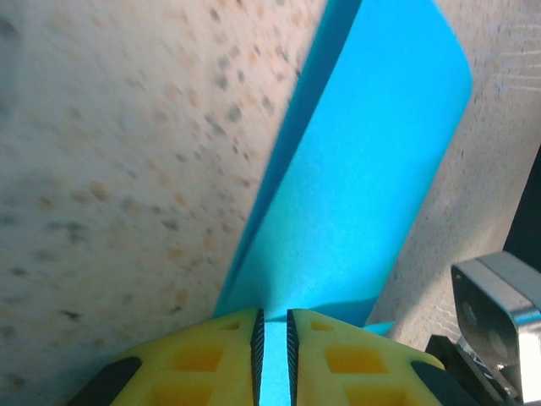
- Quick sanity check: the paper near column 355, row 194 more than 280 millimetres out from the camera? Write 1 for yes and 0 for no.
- 0
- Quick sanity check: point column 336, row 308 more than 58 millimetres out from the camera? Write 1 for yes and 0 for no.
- 1
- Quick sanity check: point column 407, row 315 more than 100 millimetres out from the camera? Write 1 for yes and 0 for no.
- 1
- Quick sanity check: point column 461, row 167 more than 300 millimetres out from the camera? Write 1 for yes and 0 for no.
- 0
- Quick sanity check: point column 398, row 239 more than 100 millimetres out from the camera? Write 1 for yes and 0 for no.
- 1
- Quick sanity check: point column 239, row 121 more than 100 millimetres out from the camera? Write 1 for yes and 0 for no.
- 0
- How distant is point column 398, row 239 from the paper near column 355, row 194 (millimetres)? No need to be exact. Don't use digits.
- Fifty-eight millimetres
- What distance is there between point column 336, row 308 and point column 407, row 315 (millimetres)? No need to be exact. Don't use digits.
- One hundred eleven millimetres
